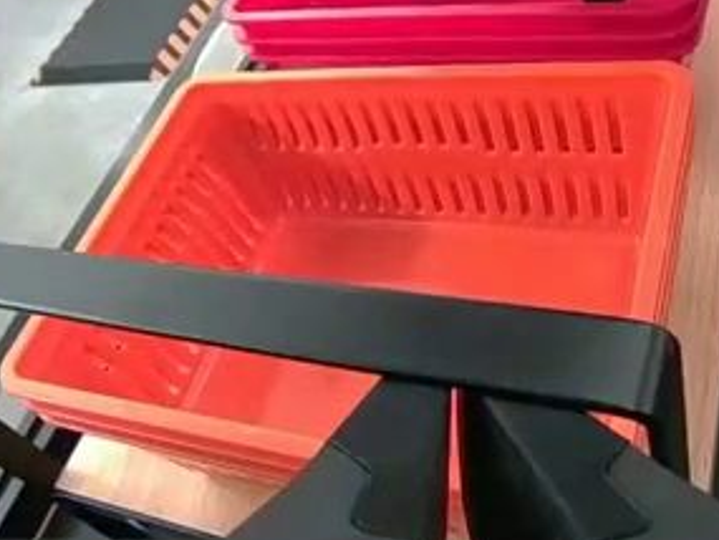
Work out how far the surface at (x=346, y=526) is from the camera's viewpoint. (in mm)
61
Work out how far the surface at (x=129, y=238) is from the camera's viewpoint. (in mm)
256
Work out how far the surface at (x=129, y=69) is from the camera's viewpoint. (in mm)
2176
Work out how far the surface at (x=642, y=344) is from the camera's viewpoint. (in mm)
83
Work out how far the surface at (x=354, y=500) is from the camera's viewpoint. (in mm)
64
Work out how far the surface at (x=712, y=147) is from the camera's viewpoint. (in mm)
267
